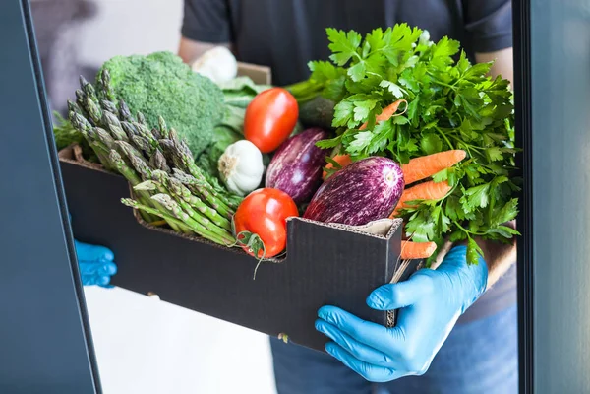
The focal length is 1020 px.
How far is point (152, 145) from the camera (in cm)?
114.7
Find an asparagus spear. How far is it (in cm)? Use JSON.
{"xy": [186, 208], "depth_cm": 111.8}
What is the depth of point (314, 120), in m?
1.32
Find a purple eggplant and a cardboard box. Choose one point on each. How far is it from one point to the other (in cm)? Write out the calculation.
Purple eggplant: pixel (358, 193), depth: about 108.8 cm
Cardboard box: pixel (231, 270), depth: about 115.3 cm
Gap in the image plane: about 16.4 cm
Depth gap = 115.3 - 108.8 = 6.5 cm
Distance = sqrt(gap in the image plane^2 + depth gap^2) = sqrt(16.4^2 + 6.5^2) = 17.6 cm
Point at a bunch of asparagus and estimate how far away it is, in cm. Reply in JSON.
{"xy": [152, 164], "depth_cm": 114.5}
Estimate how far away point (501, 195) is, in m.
1.10
